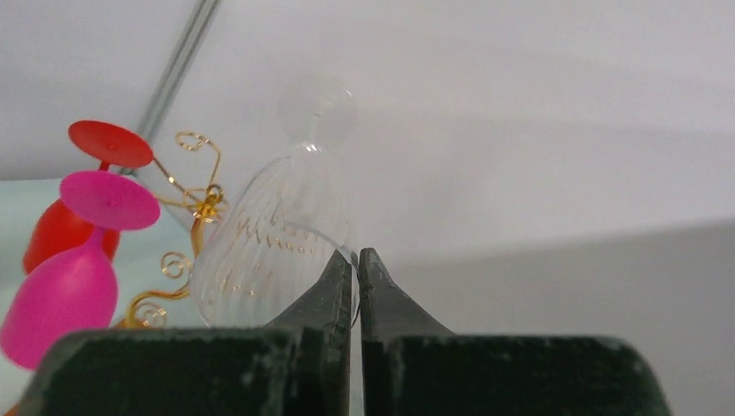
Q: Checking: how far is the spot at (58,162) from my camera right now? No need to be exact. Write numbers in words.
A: Eighty-four centimetres.
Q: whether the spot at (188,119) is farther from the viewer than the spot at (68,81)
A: Yes.
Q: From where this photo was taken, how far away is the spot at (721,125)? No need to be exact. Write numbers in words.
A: Sixty centimetres.
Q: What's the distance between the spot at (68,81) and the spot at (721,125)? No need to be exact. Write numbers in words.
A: One hundred seven centimetres.
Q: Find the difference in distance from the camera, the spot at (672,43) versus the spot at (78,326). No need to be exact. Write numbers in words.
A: Twenty-five centimetres.
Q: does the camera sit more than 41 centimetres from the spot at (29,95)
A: Yes.
